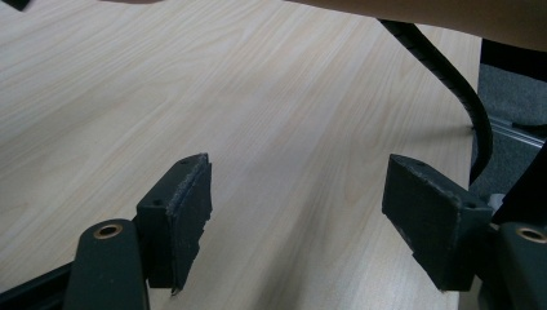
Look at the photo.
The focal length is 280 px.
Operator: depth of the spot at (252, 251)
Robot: around 15.3 cm
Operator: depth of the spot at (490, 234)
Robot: around 6.8 cm
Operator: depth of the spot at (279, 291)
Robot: around 14.1 cm
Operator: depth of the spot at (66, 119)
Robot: around 20.5 cm
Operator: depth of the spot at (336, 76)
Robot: around 25.5 cm
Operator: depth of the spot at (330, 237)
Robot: around 16.1 cm
